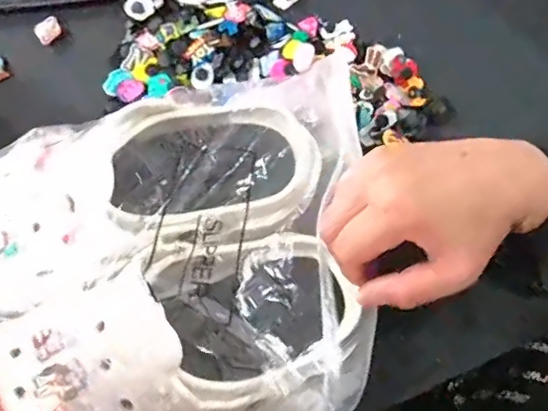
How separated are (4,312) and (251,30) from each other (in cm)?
29.4

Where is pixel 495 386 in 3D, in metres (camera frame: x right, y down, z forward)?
(0.240, 0.193, 0.556)

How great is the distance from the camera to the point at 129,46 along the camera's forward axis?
482mm

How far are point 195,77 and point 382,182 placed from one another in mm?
243

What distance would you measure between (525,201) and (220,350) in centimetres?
18.9

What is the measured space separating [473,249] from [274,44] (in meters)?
0.279

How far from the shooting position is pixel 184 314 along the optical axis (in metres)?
0.295

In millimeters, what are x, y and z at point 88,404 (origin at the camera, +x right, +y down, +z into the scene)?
(-102, 110, 320)

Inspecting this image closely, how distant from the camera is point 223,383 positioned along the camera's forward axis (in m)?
0.299

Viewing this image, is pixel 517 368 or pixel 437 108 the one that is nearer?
pixel 437 108

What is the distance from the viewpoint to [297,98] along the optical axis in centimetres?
41.1

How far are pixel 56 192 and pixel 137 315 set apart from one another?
0.342 ft

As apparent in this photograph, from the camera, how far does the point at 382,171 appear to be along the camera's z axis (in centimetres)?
28.8

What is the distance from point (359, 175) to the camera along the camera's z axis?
302 millimetres

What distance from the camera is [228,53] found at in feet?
1.529

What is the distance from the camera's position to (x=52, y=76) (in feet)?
1.612

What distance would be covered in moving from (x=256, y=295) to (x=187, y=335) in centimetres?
4.1

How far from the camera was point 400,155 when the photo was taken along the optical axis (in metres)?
0.298

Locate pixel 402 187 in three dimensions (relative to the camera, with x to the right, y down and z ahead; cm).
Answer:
(7.1, -1.0, 28.0)
